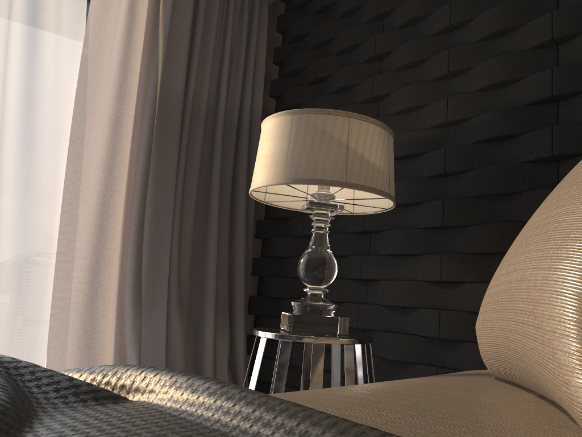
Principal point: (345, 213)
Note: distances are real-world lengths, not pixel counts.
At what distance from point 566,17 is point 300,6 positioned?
1599mm

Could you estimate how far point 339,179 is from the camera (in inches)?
54.3

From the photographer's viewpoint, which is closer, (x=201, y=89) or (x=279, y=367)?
(x=279, y=367)

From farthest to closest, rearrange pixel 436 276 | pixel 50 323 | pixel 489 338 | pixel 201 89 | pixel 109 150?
1. pixel 201 89
2. pixel 109 150
3. pixel 50 323
4. pixel 436 276
5. pixel 489 338

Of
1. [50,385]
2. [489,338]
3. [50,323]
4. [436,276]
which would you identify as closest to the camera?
[50,385]

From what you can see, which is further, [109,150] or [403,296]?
[109,150]

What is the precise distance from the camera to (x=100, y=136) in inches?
84.6

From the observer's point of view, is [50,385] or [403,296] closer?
[50,385]

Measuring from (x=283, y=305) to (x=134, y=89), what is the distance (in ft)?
3.95

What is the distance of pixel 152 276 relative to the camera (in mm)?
2230

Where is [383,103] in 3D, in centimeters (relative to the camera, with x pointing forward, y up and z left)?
(220, 48, -17)

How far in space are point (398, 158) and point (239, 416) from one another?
1.85 metres

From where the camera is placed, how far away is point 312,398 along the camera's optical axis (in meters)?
0.51

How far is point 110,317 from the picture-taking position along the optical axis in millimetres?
2048

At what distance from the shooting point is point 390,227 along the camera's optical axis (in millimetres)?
2030

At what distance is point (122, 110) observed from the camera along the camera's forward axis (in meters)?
2.20

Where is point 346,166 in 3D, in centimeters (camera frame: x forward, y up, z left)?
(139, 13, 0)

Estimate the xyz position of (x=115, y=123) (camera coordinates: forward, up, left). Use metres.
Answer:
(2.19, 0.39, 1.01)

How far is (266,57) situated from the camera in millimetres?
3065

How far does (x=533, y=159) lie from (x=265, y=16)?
200 centimetres

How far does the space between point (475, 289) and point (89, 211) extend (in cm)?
159

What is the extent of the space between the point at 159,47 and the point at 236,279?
1.18 meters

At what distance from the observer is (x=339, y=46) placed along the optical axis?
2.43 meters
